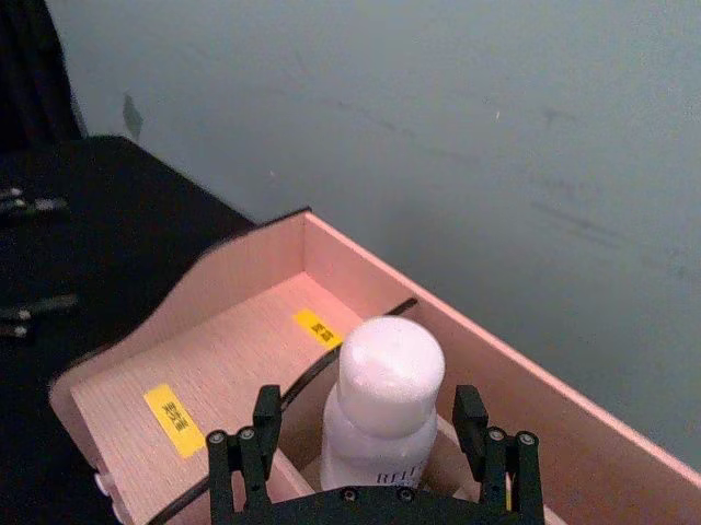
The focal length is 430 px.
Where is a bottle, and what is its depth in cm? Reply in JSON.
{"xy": [378, 440], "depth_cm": 14.6}
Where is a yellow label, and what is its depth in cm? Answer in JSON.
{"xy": [169, 410], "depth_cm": 23.8}
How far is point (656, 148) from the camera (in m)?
0.23
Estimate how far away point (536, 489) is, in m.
0.12
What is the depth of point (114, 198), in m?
0.56
